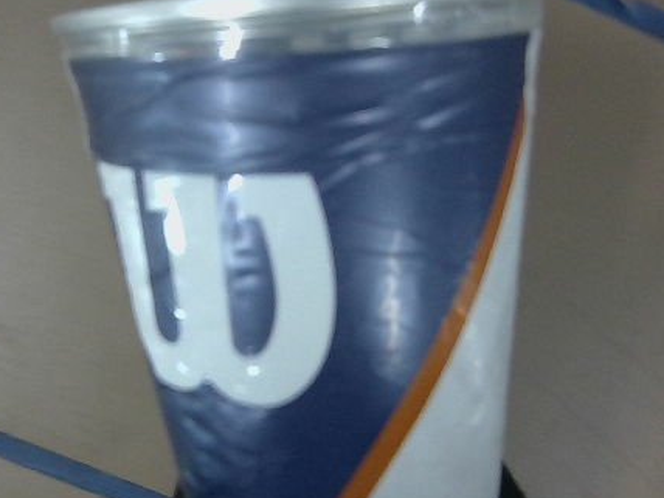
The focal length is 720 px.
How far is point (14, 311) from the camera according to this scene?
0.841ft

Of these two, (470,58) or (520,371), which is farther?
(520,371)

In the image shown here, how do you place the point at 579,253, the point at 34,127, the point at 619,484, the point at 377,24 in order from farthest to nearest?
the point at 619,484 > the point at 579,253 > the point at 34,127 > the point at 377,24

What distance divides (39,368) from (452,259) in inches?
8.22

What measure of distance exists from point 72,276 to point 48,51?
80mm

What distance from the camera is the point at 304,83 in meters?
0.087

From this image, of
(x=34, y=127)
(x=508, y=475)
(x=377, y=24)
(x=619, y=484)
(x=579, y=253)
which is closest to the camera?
(x=377, y=24)

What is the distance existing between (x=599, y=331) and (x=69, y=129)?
0.206 meters

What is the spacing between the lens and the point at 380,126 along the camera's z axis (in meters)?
0.090

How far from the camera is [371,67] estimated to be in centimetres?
8.8

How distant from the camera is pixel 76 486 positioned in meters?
0.272

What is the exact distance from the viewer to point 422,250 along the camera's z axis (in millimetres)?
97

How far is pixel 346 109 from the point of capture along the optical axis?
8.8 cm

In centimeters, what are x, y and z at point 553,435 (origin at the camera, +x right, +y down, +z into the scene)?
(8.3, 7.0, 28.1)

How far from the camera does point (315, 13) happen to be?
87 mm

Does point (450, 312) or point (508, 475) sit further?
point (508, 475)

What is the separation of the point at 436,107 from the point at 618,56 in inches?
7.47

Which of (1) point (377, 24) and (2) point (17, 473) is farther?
(2) point (17, 473)

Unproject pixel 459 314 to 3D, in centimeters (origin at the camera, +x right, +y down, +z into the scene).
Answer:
(1.8, 0.9, 10.2)

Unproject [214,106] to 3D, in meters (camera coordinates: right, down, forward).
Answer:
(-0.015, -0.018, 0.090)

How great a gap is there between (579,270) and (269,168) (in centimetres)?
20.3

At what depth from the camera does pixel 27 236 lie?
0.251m

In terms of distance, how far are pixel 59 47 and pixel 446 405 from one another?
194mm
